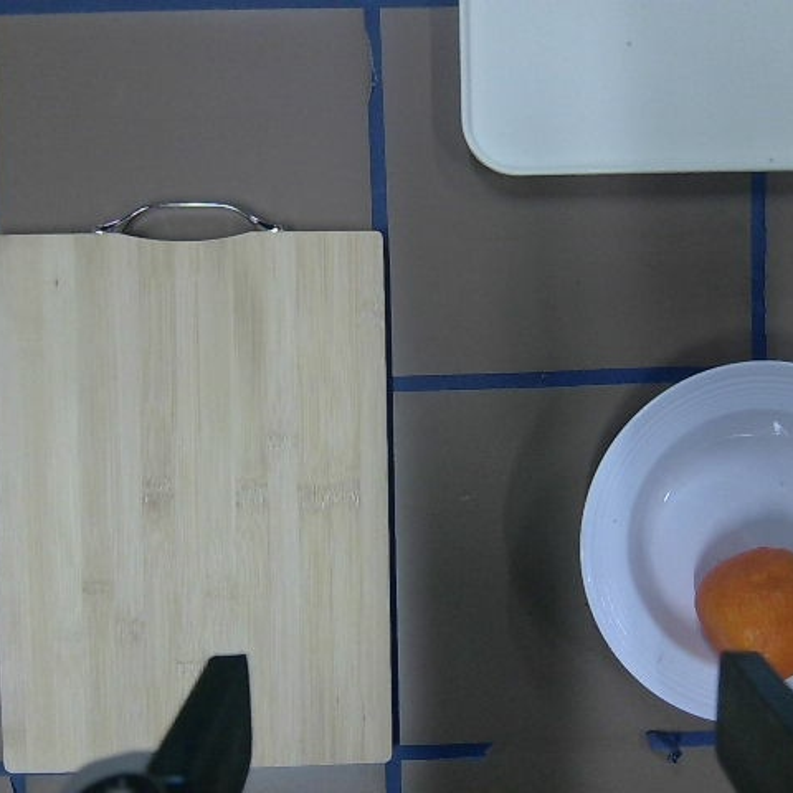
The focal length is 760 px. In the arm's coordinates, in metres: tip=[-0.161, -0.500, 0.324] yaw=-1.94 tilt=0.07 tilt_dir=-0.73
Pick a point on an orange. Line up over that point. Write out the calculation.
Orange: pixel (764, 602)
Going straight down, the gripper lands at: (424, 471)
Gap right in the image: about 0.189 m
Gap up in the image: about -0.068 m
Image right, in the arm's axes = (cos(yaw), sin(yaw)) = (cos(-1.94), sin(-1.94)) = (-0.361, -0.933)
Image up, in the arm's axes = (-sin(yaw), cos(yaw)) = (0.933, -0.361)
Move = gap right * image right + gap up * image up = 0.189 * (-0.361, -0.933) + (-0.068) * (0.933, -0.361) = (-0.132, -0.152) m
New position = tip + move = (-0.161, -0.500) + (-0.132, -0.152) = (-0.293, -0.652) m
Length of the move = sqrt((-0.132)^2 + (-0.152)^2) = 0.201 m
Lined up already (within 0.02 m)? 0.201 >= 0.02, so no
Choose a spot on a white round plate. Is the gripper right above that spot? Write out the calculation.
White round plate: pixel (716, 471)
Going straight down, the gripper lands at: (424, 471)
Gap right in the image: about 0.186 m
Gap up in the image: about -0.002 m
Image right, in the arm's axes = (cos(yaw), sin(yaw)) = (cos(-1.94), sin(-1.94)) = (-0.361, -0.933)
Image up, in the arm's axes = (-sin(yaw), cos(yaw)) = (0.933, -0.361)
Move = gap right * image right + gap up * image up = 0.186 * (-0.361, -0.933) + (-0.002) * (0.933, -0.361) = (-0.069, -0.173) m
New position = tip + move = (-0.161, -0.500) + (-0.069, -0.173) = (-0.230, -0.673) m
Length of the move = sqrt((-0.069)^2 + (-0.173)^2) = 0.186 m
Lined up (within 0.02 m)? 0.186 >= 0.02, so no
